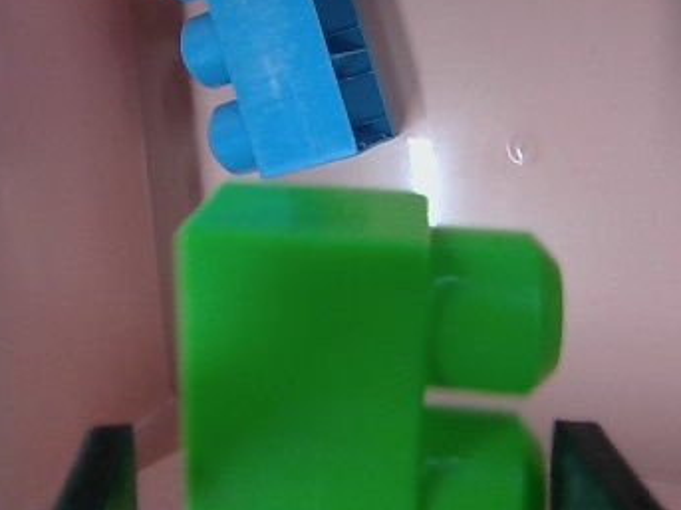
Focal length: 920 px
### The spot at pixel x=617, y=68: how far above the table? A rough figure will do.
around 0 centimetres

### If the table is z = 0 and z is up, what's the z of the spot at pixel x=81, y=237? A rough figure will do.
around 5 centimetres

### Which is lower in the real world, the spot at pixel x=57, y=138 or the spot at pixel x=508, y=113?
the spot at pixel x=508, y=113

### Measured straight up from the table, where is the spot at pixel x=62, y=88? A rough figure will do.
around 4 centimetres

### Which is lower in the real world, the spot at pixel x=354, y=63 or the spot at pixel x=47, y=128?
the spot at pixel x=354, y=63

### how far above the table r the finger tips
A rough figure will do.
around 16 centimetres

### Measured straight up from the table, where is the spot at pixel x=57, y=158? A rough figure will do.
around 5 centimetres

